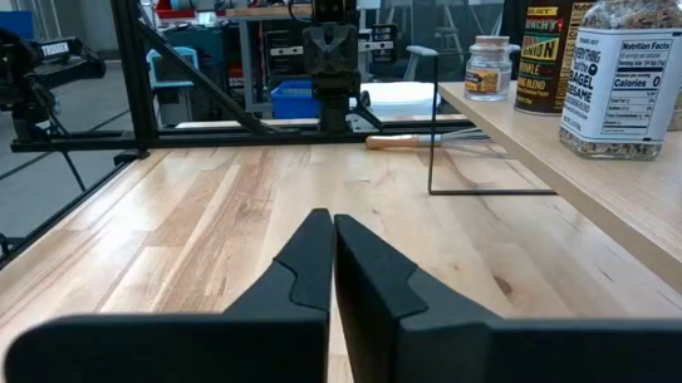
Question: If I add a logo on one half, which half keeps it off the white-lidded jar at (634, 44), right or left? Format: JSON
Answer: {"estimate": "left"}

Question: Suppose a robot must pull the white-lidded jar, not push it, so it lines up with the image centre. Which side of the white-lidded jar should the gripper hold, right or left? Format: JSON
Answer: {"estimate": "left"}

